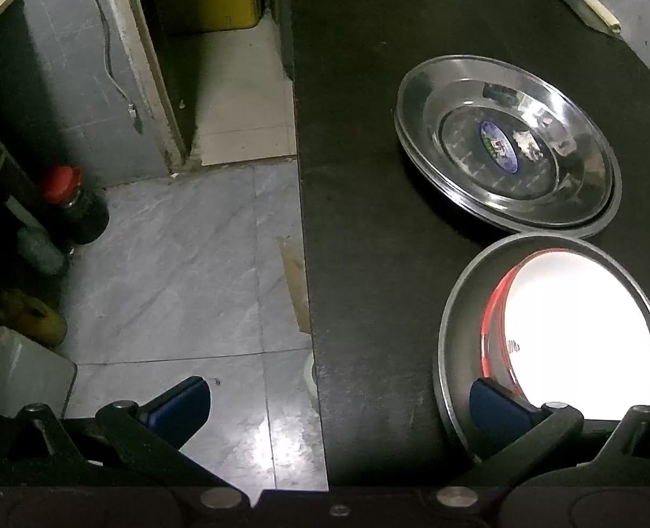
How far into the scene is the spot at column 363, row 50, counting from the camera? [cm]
around 31.8 cm
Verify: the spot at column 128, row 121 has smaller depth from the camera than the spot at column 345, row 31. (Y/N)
N
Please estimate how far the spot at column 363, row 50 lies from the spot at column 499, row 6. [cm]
around 24.0 cm
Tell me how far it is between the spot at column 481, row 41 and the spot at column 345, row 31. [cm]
around 14.0 cm
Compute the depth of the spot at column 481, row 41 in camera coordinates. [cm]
around 34.2 cm
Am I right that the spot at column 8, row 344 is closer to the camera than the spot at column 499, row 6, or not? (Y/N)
N
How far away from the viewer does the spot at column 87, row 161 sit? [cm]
around 106.4 cm
